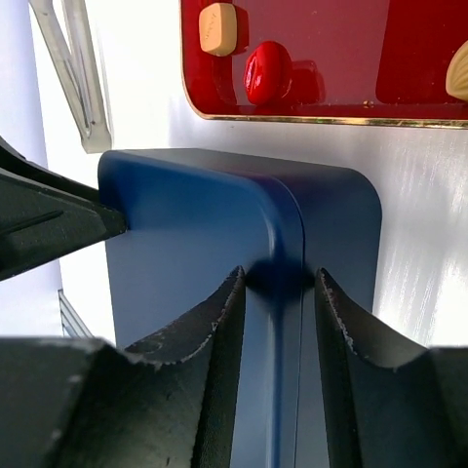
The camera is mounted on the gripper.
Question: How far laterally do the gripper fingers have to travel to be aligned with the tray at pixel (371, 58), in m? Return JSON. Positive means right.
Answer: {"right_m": 0.038}

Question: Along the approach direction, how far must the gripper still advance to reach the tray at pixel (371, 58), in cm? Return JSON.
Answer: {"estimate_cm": 7.9}

